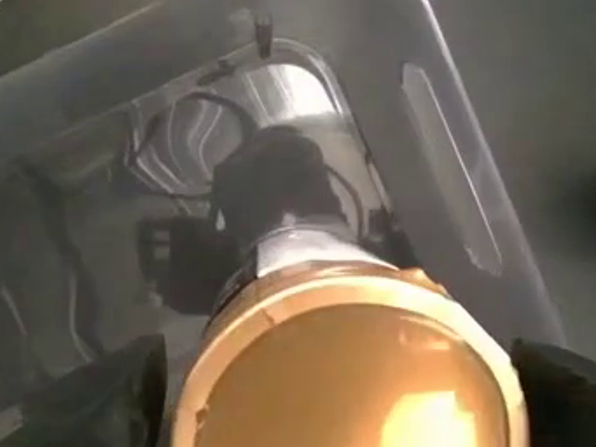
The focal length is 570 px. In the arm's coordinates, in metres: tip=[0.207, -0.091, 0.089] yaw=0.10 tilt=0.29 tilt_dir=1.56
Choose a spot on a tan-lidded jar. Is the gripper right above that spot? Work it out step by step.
Tan-lidded jar: at (338, 416)
Going straight down, the gripper lands at: (342, 357)
Gap right in the image ≈ -0.004 m
Gap up in the image ≈ -0.003 m
Image right, in the arm's axes = (cos(yaw), sin(yaw)) = (cos(0.10), sin(0.10)) = (0.995, 0.100)
Image up, in the arm's axes = (-sin(yaw), cos(yaw)) = (-0.100, 0.995)
Move = gap right · image right + gap up · image up = -0.004 · (0.995, 0.100) + (-0.003) · (-0.100, 0.995) = (-0.004, -0.003) m
Target = tip + move = (0.207, -0.091) + (-0.004, -0.003) = (0.203, -0.094) m
Distance to move = √((-0.004)² + (-0.003)²) = 0.005 m
Lined up (within 0.02 m)? 0.005 < 0.02, so yes
